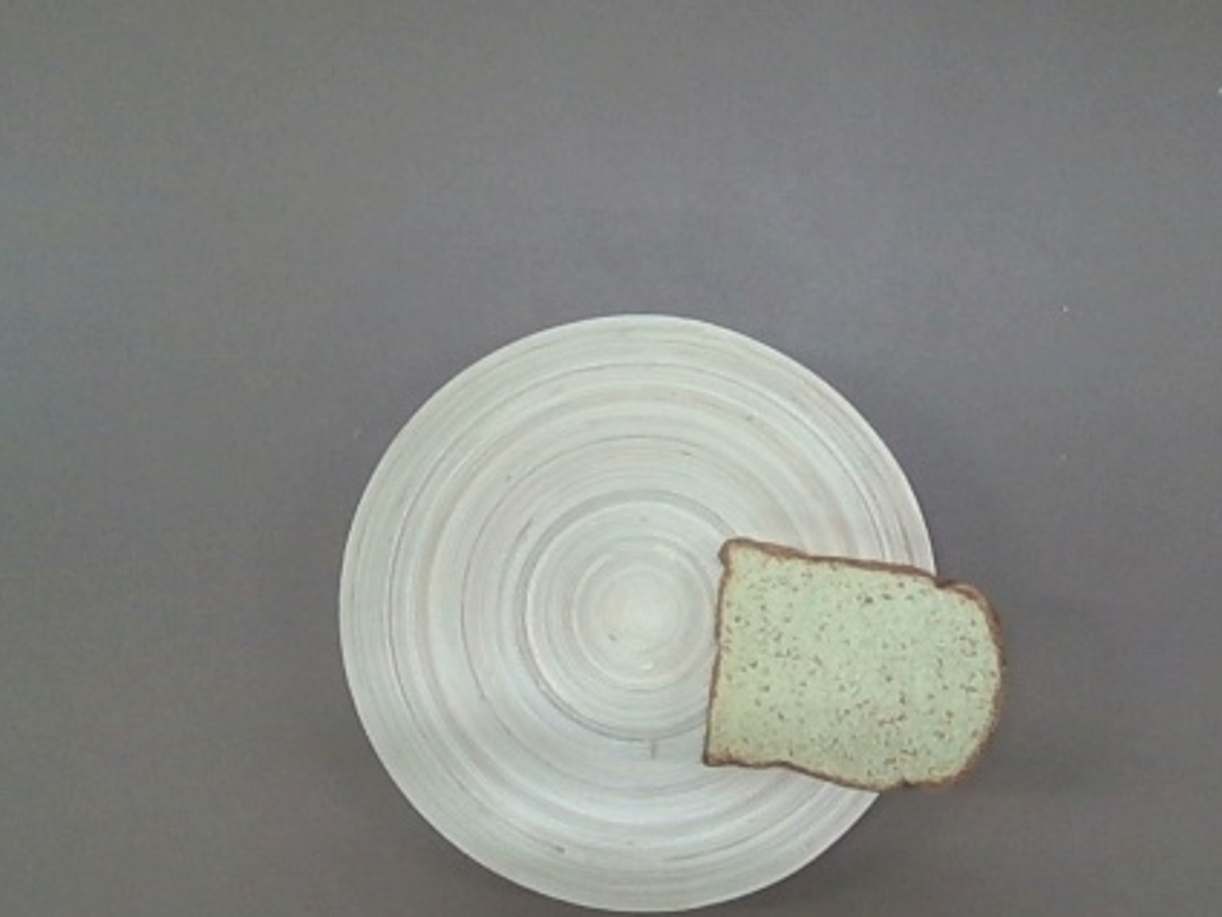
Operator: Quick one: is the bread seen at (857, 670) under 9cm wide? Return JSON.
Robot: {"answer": false}
